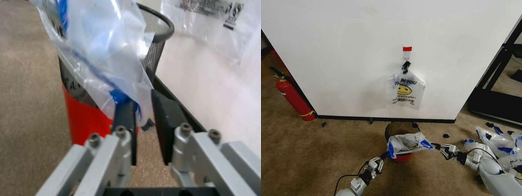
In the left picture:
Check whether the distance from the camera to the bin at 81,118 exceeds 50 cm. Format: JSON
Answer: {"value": false}
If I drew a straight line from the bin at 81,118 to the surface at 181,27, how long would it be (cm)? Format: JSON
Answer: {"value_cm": 38.5}
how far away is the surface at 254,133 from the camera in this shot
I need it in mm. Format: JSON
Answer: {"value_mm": 323}
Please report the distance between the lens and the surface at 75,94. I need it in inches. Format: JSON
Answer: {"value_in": 9.5}
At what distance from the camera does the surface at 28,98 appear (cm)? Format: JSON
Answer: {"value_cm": 43.2}
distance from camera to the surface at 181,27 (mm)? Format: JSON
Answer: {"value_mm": 440}
